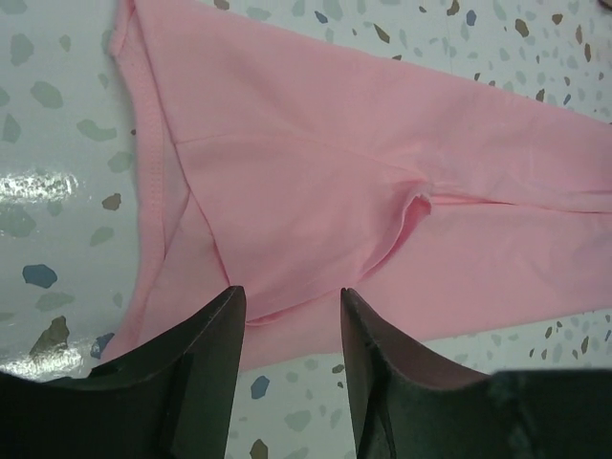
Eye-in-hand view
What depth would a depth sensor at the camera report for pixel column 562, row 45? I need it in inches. 15.5
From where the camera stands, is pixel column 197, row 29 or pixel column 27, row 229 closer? pixel column 27, row 229
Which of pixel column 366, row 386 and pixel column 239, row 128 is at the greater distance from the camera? pixel column 239, row 128
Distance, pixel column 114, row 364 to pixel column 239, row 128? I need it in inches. 7.6
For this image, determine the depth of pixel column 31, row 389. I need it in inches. 1.5
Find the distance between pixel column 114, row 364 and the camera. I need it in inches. 3.0
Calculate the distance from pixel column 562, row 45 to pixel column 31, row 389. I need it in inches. 20.2
